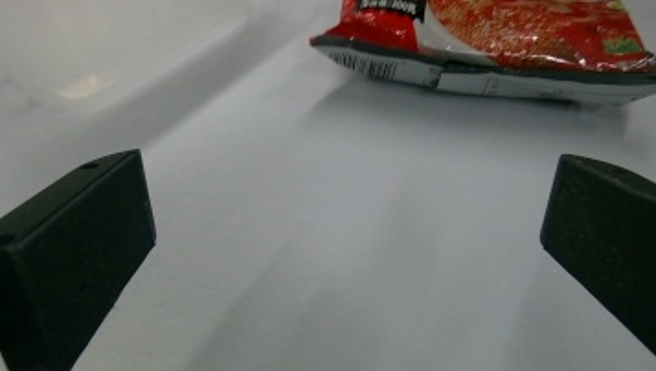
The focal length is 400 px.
**Could you estimate how far the packet @ (498, 17) is from the camera? Answer in a sentence.**
From the viewpoint of this photo, the packet @ (498, 17) is 6.8 inches away.

**Give the depth of the pale container wall @ (87, 28) relative to the camera. Answer in a sentence.**
From the viewpoint of this photo, the pale container wall @ (87, 28) is 6.2 inches away.

**Next: point (298, 206) or point (329, 63), which is closer to the camera? Answer in a sentence.**
Between point (298, 206) and point (329, 63), the lens is nearest to point (298, 206).

**Work out whether point (634, 219) or point (180, 131) is the more distant one. Answer in a sentence.**
Between point (634, 219) and point (180, 131), the object deeper in the scene is point (180, 131).

**For point (46, 43) and point (563, 89), which is farther from the camera? Answer in a sentence.**
Of point (46, 43) and point (563, 89), the more remote from the camera is point (563, 89).

**How far are point (563, 89) and the pale container wall @ (87, 28) from each other? Answer in a sentence.**
The actual distance between point (563, 89) and the pale container wall @ (87, 28) is close to 8.1 inches.

**How distant is the packet @ (498, 17) from point (298, 206)? Answer in a sentence.**
The distance separating point (298, 206) and the packet @ (498, 17) is roughly 4.7 inches.

**In this picture, how far from the camera is point (30, 22)? Answer in a sentence.**
Measured from the camera, point (30, 22) is 5.6 inches away.

